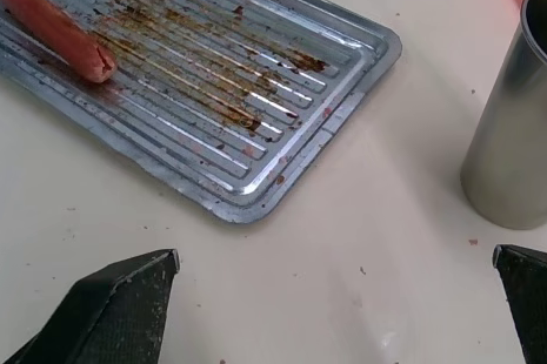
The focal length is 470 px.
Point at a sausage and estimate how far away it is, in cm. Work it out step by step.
Location: (46, 21)
Edges: (34, 36), (59, 9)
Span in pixels = sqrt((59 - 34)^2 + (36 - 9)^2) = 37 px
True span: about 1.8 cm
Depth = focal length * true span / span in pixels = 470 * 1.8 / 37 = 22.9 cm
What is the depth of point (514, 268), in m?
0.095
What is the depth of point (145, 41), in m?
0.240
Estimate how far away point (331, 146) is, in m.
0.217
